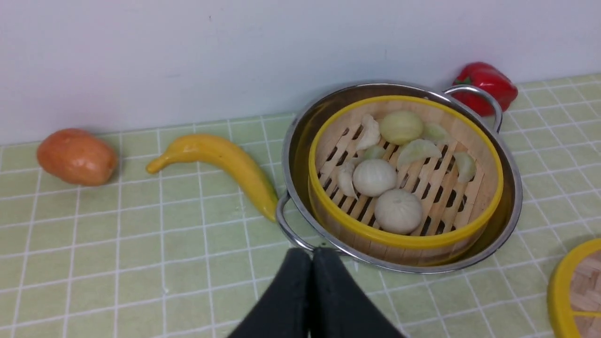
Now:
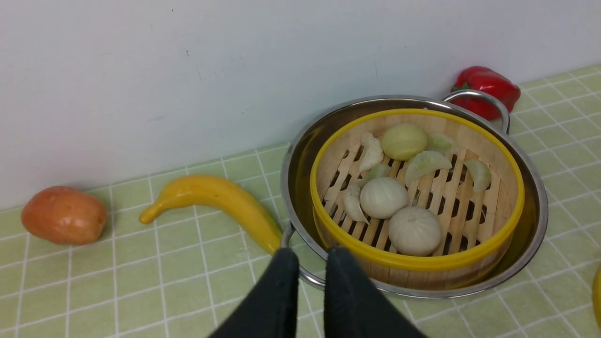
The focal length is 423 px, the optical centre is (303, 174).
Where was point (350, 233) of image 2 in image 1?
[340, 206]
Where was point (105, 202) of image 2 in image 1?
[115, 148]
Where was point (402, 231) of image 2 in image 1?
[387, 210]
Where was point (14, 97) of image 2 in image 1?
[40, 40]
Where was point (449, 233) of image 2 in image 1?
[429, 216]
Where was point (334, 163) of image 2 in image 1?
[333, 139]
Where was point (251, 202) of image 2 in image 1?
[252, 166]
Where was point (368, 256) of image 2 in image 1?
[353, 228]
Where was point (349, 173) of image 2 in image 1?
[346, 151]
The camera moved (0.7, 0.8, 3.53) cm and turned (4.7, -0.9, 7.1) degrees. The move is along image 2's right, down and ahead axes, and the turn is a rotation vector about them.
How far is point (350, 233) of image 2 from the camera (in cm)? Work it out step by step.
In image 1: (340, 206)
Lens distortion: small
Corrected for the turn = (340, 206) rotated by (-4.7, 0.9, -7.1) degrees = (353, 236)
Shift in x = 353 − 350 = 3 px, too small to triangulate
Depth by eye ≈ 44.8 cm
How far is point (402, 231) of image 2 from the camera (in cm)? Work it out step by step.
In image 1: (387, 210)
Lens distortion: small
Corrected for the turn = (387, 210) rotated by (-4.7, 0.9, -7.1) degrees = (401, 234)
Shift in y = 234 − 231 = 3 px, too small to triangulate
Depth by eye ≈ 41.6 cm
